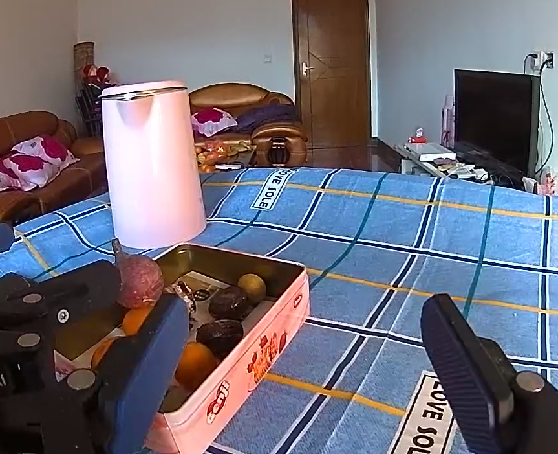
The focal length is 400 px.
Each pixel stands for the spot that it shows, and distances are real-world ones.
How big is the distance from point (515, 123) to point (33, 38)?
418.7cm

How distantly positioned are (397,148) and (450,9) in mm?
1609

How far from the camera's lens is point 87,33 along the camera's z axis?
12.750 feet

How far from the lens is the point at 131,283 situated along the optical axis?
302mm

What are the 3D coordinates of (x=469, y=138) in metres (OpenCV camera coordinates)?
(1.034, -0.468, 1.951)

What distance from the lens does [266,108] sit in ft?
12.096

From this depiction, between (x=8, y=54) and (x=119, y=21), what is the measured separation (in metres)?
1.483

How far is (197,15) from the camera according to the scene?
3.908 meters

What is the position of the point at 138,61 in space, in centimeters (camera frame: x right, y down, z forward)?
(-163.4, -184.6, 404.3)

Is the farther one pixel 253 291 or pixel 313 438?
pixel 253 291

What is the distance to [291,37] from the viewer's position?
407.3 cm

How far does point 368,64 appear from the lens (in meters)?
4.249

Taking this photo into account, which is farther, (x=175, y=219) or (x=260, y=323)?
(x=175, y=219)

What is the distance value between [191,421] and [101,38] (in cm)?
480.8

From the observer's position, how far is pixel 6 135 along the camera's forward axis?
247.8cm

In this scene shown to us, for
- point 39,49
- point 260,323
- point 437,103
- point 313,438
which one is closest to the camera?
point 313,438

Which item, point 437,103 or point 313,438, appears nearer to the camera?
point 313,438

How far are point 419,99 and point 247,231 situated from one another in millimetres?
3006

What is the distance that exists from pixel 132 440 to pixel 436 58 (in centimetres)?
306.3

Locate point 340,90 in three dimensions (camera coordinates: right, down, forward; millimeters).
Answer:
(702, -1568, 4353)

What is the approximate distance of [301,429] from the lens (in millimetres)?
236

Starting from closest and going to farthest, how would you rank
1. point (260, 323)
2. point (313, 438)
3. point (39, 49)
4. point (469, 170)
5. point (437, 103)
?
point (313, 438) < point (260, 323) < point (469, 170) < point (437, 103) < point (39, 49)

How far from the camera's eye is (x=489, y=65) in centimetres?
187.0
